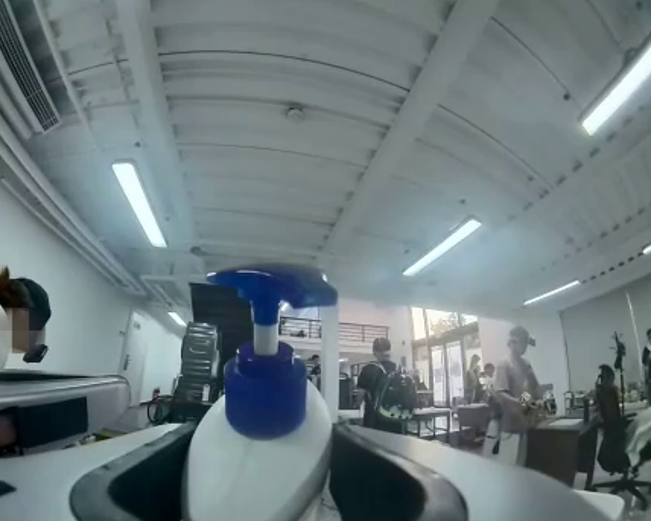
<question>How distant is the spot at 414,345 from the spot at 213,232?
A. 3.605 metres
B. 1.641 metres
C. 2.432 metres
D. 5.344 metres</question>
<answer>D. 5.344 metres</answer>
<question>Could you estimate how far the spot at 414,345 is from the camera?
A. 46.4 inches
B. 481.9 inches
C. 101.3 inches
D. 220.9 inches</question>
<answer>D. 220.9 inches</answer>
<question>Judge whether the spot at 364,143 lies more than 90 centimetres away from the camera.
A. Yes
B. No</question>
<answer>A. Yes</answer>
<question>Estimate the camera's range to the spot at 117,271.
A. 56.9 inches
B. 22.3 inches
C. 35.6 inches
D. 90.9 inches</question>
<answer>D. 90.9 inches</answer>
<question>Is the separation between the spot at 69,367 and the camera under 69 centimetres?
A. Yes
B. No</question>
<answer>B. No</answer>
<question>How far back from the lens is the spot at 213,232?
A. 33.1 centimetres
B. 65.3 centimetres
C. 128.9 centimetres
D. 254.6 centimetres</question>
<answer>D. 254.6 centimetres</answer>
